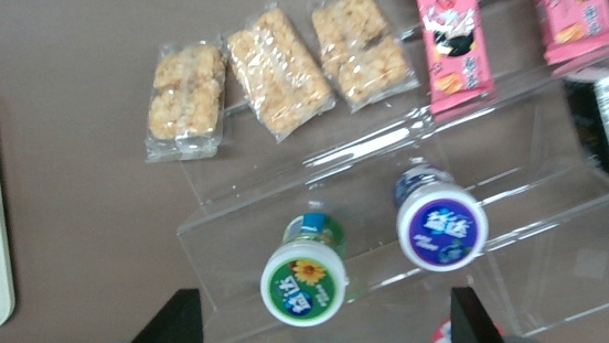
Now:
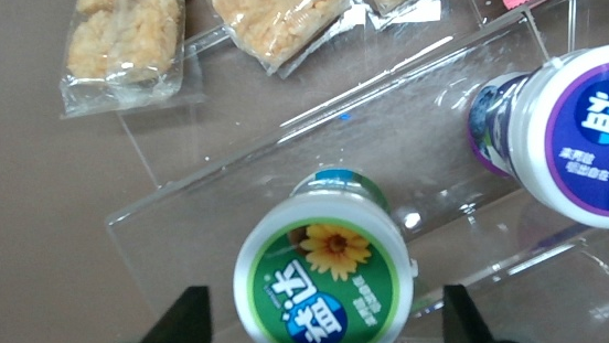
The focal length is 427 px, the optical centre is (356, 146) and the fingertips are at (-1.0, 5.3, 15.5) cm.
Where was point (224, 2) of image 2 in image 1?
[251, 88]
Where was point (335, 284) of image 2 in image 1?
[308, 287]
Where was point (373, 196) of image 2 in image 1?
[334, 236]
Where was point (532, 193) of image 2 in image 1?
[402, 251]
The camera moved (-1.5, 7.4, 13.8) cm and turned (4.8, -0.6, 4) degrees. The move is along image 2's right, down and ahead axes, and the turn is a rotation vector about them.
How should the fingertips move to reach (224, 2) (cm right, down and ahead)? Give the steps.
Match in image 1: (251, 88)
Lens distortion: small
With the camera's turn undone = (251, 88) rotated by (-4.8, 0.6, -4) degrees = (254, 131)
Parallax in y = 131 − 2 = 129 px
Pixels from centre = 131 − 146 = -15 px
Depth = (focal length × move down − pixels from centre × move ahead) / parallax = (427 × 7.4 − (-15) × 13.8) / 129 = (3159.8 − (-207)) / 129 = 3366.8 / 129 = 26.1 cm
Right of the camera ≈ -8.2 cm
Down from the camera ≈ -8.9 cm
Offset = (right, down, depth) − fingertips = (-8.2, -8.9, 26.1) − (-1.0, 5.3, 15.5) = (-7.2, -14.2, 10.6) cm
Between the fingers? no
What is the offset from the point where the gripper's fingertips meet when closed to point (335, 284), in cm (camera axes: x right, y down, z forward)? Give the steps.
Match in image 1: (308, 287)
Lens distortion: small
With the camera's turn undone = (308, 287) rotated by (-4.8, 0.6, -4) degrees = (323, 331)
Parallax in y = 331 − 284 = 47 px
Pixels from centre = 331 − 146 = 185 px
Depth = (focal length × move down − pixels from centre × move ahead) / parallax = (427 × 7.4 − 185 × 13.8) / 47 = (3159.8 − 2553) / 47 = 606.8 / 47 = 12.9 cm
Right of the camera = (x − centre x) × depth / focal length = (335 − 356) × 12.9 / 427 = -0.6 cm
Down from the camera = (y − centre y) × depth / focal length = (284 − 146) × 12.9 / 427 = 4.2 cm
Offset = (right, down, depth) − fingertips = (-0.6, 4.2, 12.9) − (-1.0, 5.3, 15.5) = (0.4, -1.1, -2.6) cm
Between the fingers? maybe
